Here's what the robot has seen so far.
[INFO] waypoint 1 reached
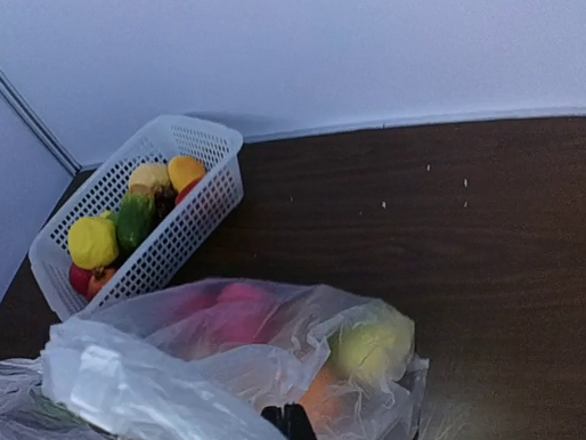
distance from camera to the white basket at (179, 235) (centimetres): 49.6
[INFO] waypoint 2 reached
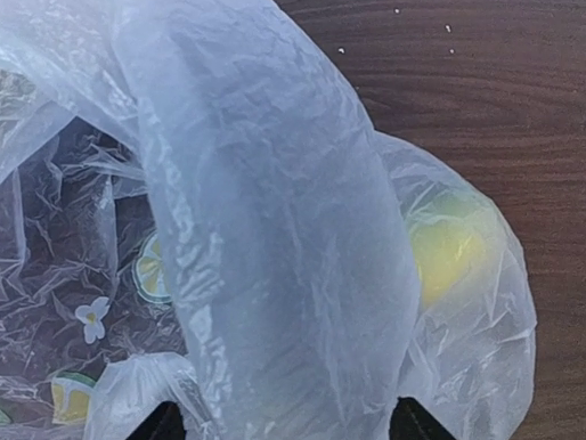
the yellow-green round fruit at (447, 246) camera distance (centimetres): 14.9
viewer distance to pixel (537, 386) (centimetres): 19.6
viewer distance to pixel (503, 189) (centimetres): 25.6
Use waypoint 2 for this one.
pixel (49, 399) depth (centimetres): 20.6
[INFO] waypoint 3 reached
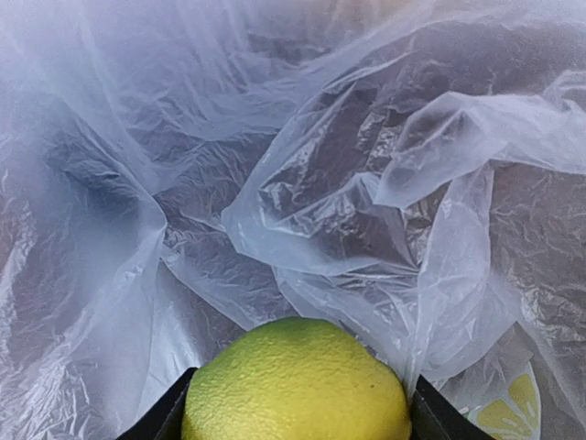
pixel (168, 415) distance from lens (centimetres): 6.3
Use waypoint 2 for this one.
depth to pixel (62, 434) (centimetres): 17.7
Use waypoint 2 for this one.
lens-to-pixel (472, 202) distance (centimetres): 16.3
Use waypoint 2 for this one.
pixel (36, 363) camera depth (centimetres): 20.4
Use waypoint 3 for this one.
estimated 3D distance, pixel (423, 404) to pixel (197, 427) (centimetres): 5.8
